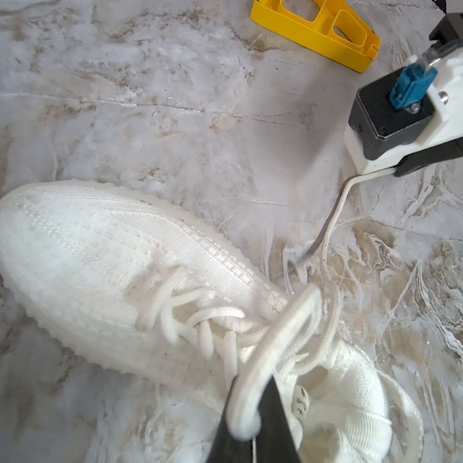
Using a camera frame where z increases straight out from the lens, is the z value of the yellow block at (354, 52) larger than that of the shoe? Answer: yes
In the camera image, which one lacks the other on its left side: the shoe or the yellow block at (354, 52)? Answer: the shoe
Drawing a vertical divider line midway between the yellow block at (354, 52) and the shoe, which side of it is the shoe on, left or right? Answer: left
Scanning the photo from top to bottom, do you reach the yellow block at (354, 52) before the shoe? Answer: yes
